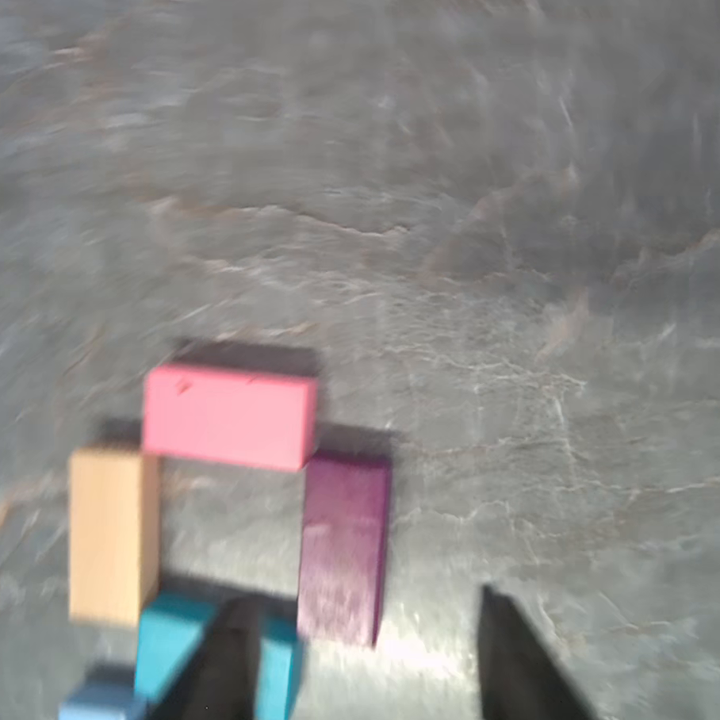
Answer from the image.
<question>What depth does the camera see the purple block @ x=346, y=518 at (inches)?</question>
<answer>About 7 inches</answer>
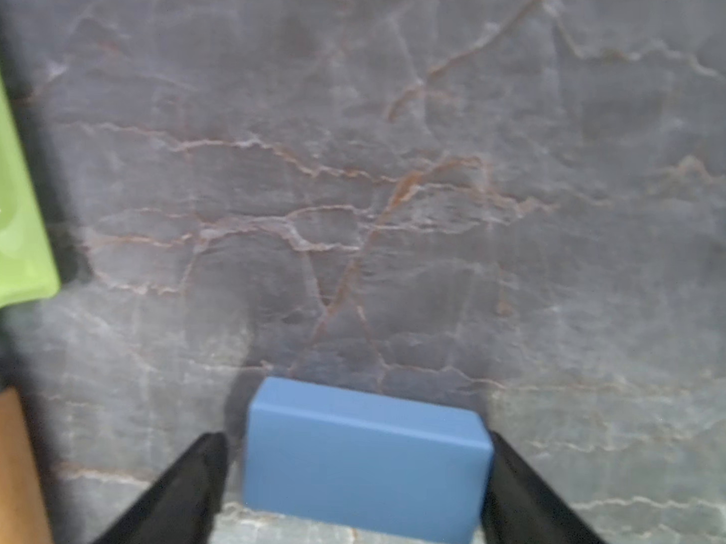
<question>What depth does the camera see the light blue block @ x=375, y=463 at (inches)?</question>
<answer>About 3 inches</answer>
